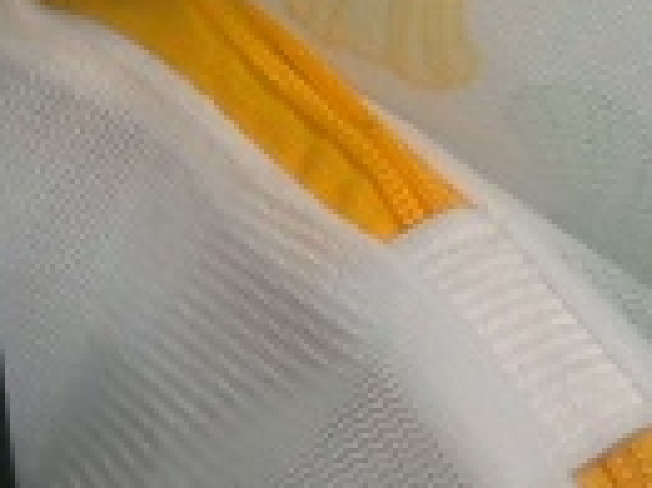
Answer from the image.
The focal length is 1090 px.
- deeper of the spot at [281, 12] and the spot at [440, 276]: spot at [281, 12]
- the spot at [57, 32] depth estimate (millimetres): 102
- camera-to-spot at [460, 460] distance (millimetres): 82
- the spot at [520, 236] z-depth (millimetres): 94
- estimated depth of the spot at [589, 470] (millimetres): 82
